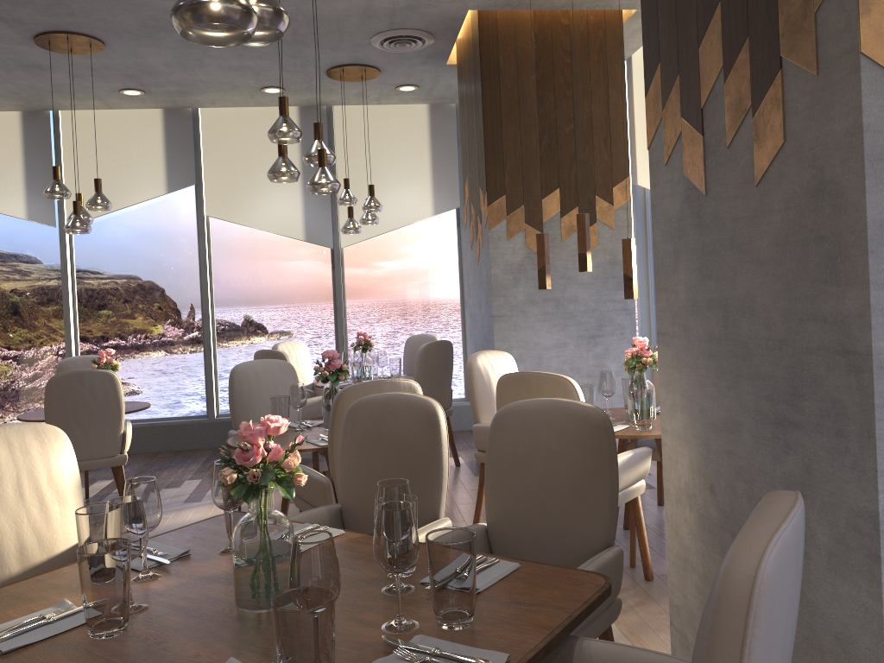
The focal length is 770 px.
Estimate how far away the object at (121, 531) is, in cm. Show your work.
Edge pixels: (131, 496), (131, 613)
Physical size ≈ 25.7 cm
Size in pixels = 613 - 496 = 117 px
Distance from the camera = focal length × physical size / size in pixels = 770 × 25.7 / 117 = 169.1 cm
